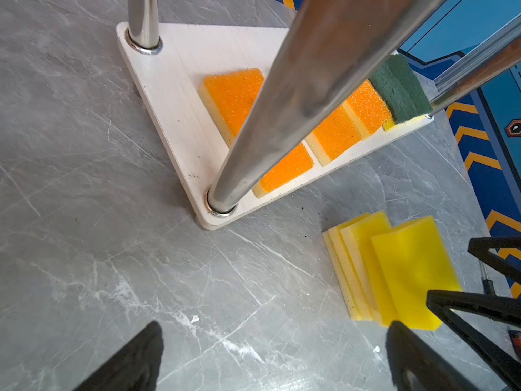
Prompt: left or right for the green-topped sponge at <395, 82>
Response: right

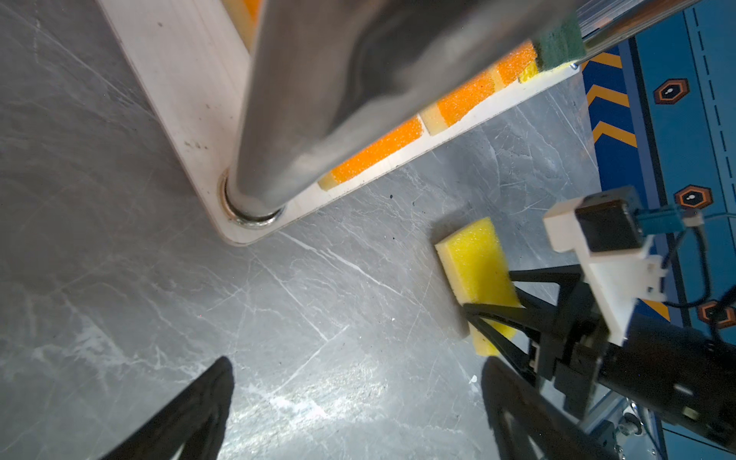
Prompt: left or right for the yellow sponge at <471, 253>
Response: right

